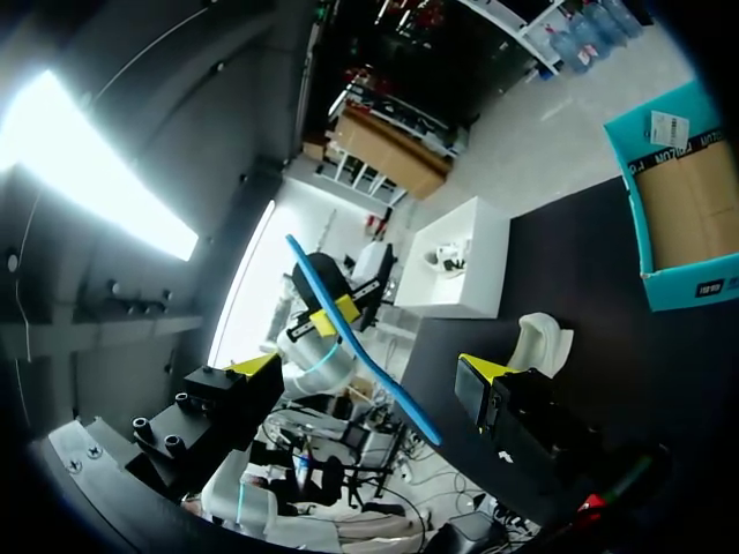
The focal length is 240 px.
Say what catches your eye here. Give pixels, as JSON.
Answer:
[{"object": "paper slip", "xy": [670, 126]}]

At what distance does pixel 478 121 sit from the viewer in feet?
9.14

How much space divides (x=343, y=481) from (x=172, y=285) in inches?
146.67

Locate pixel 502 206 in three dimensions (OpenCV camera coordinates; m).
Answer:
(1.148, -0.578, 1.868)

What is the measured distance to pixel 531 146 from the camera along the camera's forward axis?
164.3 centimetres

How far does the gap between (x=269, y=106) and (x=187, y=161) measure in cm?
172.4

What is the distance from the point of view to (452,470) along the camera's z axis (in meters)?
1.15

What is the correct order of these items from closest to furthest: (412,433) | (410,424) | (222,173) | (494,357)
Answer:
(494,357) < (410,424) < (412,433) < (222,173)

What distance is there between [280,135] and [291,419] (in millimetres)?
4671

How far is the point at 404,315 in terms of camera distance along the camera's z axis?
2.72 meters

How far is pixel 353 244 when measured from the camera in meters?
5.07

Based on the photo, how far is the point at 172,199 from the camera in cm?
238.5

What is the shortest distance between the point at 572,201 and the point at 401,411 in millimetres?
853

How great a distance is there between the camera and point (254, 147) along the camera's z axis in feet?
13.15

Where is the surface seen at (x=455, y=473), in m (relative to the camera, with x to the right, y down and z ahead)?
(0.540, 1.298, 1.102)

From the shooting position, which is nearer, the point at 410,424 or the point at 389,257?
the point at 410,424

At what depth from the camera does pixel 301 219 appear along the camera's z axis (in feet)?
15.79

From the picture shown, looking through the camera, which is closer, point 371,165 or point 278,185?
point 371,165
